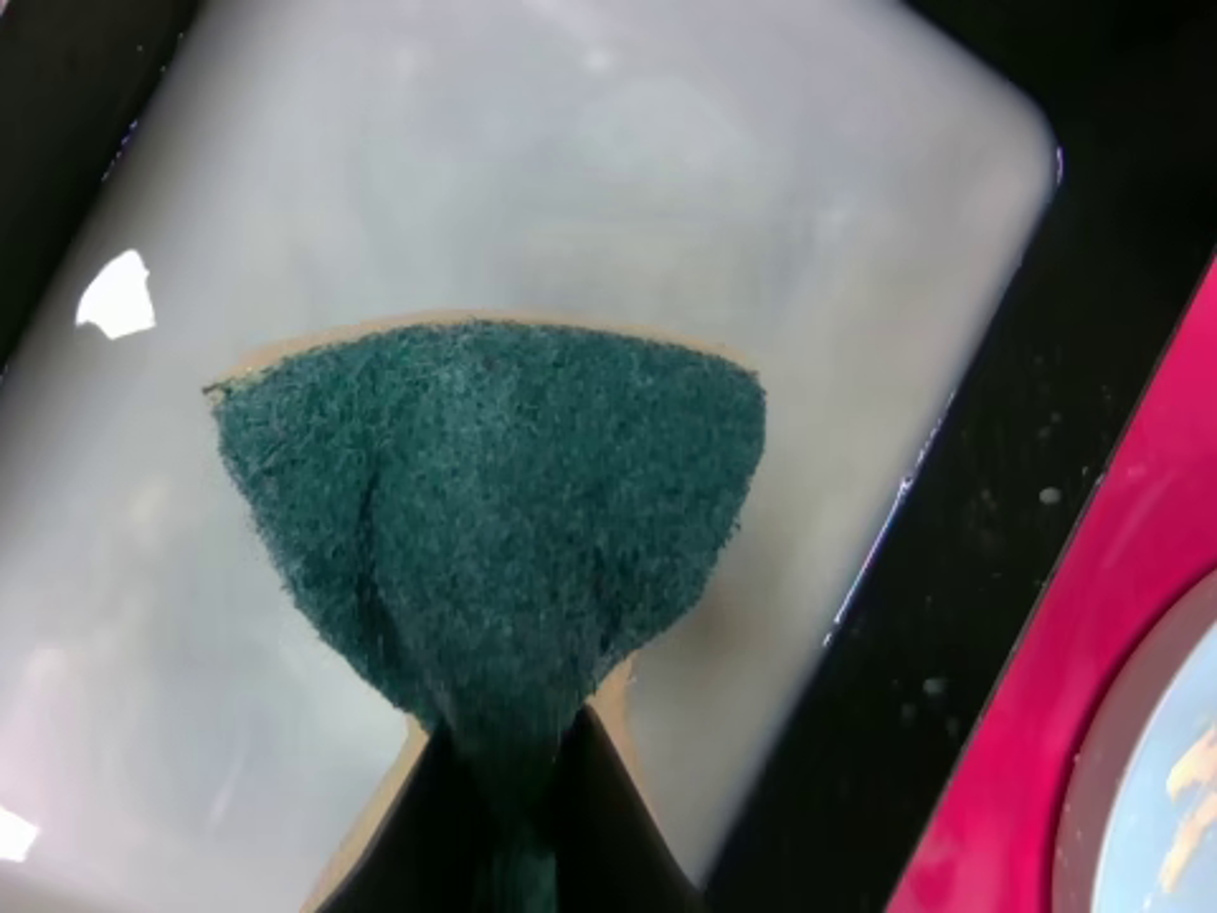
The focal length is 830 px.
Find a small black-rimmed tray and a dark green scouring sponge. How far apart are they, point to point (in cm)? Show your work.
Small black-rimmed tray: at (1144, 79), depth: about 15.8 cm
Dark green scouring sponge: at (490, 467), depth: about 8.2 cm
Gap across the image: about 14.5 cm
Depth gap = 15.8 - 8.2 = 7.6 cm
Straight-line distance = sqrt(gap across the image^2 + depth gap^2) = sqrt(14.5^2 + 7.6^2) = 16.4 cm
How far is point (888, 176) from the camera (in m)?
0.176
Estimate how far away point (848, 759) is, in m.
0.162
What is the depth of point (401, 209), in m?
0.159
